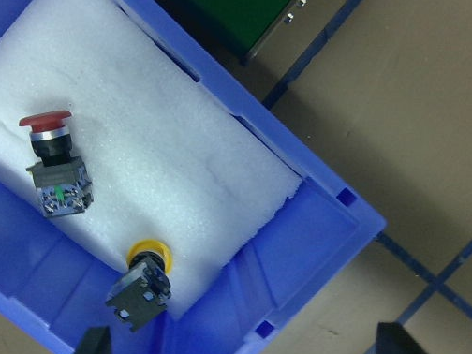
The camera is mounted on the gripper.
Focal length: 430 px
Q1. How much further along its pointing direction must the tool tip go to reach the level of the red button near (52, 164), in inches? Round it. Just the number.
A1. 7

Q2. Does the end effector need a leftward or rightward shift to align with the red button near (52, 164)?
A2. left

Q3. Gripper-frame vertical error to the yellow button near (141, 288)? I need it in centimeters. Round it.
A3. 3 down

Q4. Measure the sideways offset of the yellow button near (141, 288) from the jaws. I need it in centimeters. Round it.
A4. 6 left

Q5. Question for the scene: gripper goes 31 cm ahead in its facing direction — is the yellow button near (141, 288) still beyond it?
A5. Nope.

